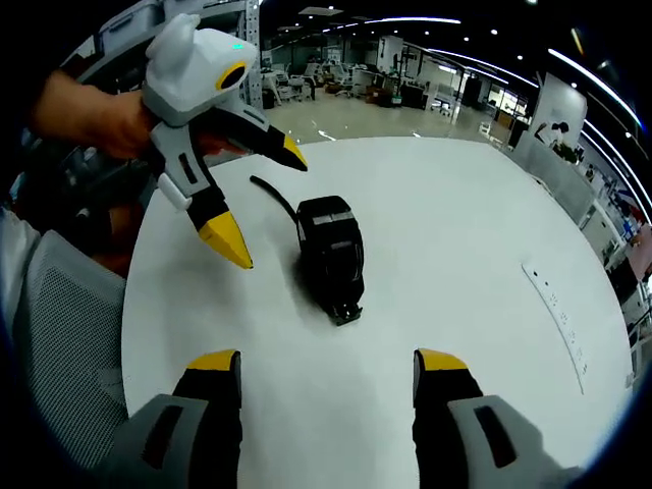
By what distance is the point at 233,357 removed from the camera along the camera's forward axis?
7.9 cm

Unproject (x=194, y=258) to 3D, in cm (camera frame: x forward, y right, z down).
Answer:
(24.1, -17.6, 0.8)

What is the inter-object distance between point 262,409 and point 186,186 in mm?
188

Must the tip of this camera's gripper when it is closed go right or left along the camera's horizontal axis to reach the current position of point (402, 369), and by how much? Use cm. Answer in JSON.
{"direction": "right", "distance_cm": 6.3}

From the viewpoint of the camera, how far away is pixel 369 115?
3133 mm

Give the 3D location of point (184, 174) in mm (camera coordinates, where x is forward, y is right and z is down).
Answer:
(125, -106, -57)

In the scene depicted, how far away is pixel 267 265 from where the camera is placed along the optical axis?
239mm

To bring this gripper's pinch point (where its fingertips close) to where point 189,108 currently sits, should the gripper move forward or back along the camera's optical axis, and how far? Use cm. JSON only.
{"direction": "back", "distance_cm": 1.9}

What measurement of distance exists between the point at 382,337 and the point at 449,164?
45.7 cm

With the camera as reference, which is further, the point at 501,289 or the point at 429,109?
the point at 429,109

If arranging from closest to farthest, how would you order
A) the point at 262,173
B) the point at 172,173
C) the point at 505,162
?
the point at 172,173
the point at 262,173
the point at 505,162

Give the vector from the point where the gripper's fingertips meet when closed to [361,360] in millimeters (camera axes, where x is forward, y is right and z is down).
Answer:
(51, 24, 36)

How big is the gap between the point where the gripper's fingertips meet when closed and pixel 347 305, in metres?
0.07

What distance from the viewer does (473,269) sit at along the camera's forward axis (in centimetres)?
24.3

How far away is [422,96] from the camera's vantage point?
3.83 m

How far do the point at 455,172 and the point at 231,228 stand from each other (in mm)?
481

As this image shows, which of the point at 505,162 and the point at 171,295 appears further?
the point at 505,162

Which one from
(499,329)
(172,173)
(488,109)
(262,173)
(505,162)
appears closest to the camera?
(172,173)

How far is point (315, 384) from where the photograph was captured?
0.16 metres

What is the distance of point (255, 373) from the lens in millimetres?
164

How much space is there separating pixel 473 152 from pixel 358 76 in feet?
15.43

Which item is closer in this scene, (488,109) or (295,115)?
(295,115)

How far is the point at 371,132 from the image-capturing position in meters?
2.58

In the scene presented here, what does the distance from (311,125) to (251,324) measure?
3.09 meters

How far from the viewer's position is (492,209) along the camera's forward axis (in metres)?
0.34

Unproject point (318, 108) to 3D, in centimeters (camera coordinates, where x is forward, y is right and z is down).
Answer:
(330.3, -20.7, -261.5)

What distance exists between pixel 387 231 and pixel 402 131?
320.2 cm
